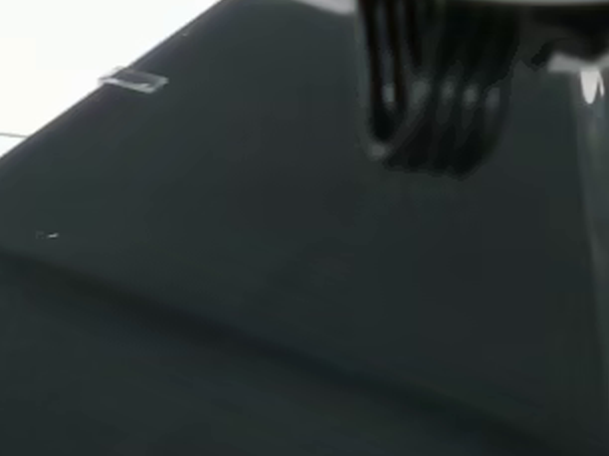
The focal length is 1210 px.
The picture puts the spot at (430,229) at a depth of 67 centimetres.
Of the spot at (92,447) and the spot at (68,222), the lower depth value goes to the spot at (92,447).
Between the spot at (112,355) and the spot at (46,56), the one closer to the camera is the spot at (112,355).
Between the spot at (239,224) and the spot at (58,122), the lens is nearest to the spot at (239,224).
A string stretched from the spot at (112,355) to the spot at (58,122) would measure 25 centimetres.
